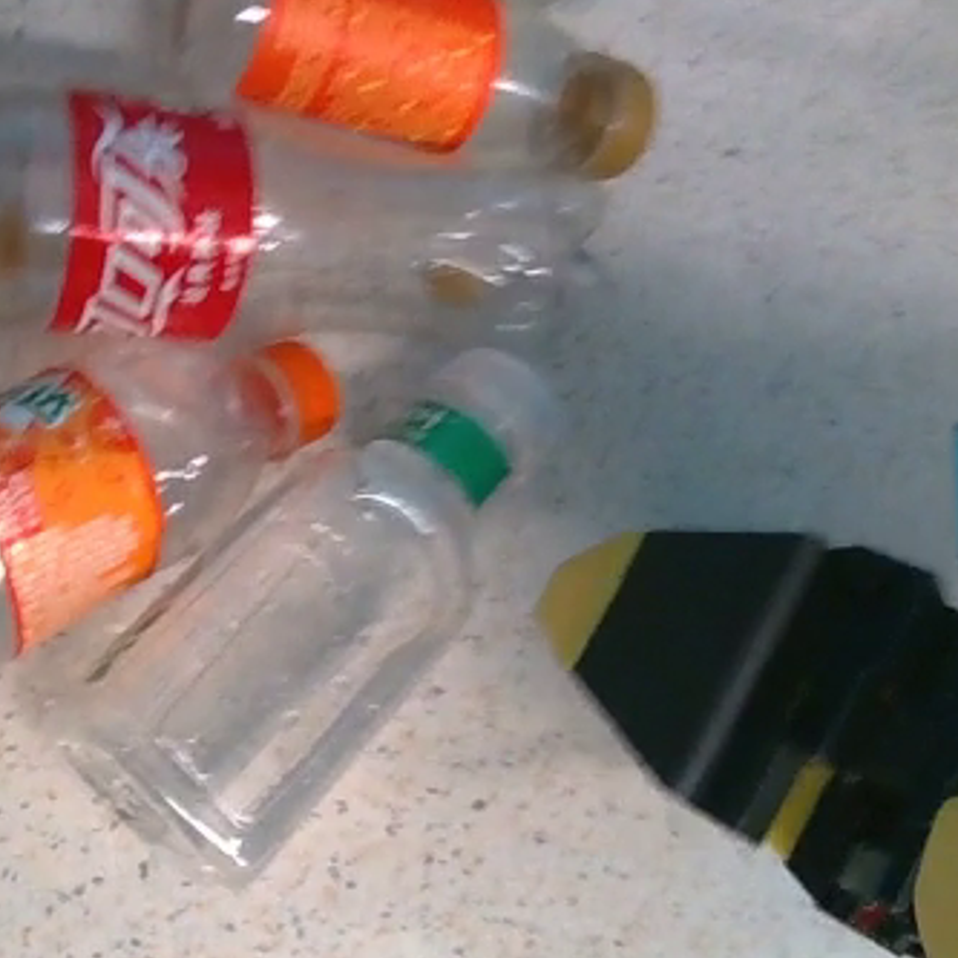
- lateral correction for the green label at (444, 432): right
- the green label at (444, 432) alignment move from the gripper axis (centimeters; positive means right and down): (2, 6)
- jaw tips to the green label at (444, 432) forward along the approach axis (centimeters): 20
